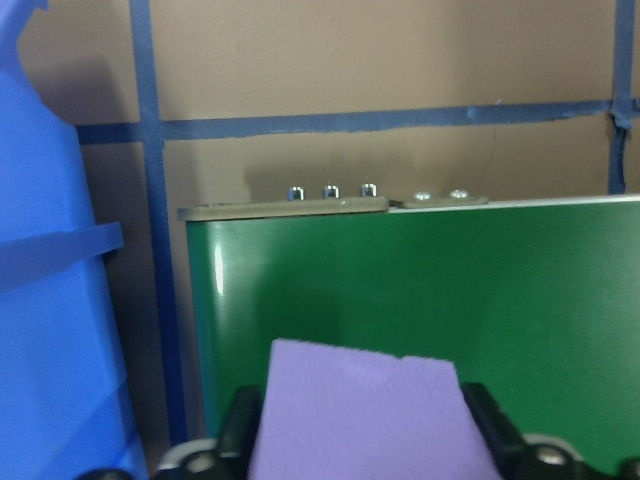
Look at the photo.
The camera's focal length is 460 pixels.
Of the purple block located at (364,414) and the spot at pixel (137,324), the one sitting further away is the spot at pixel (137,324).
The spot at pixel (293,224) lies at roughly 176 mm from the camera.
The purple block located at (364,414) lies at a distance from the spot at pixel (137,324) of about 171 mm.
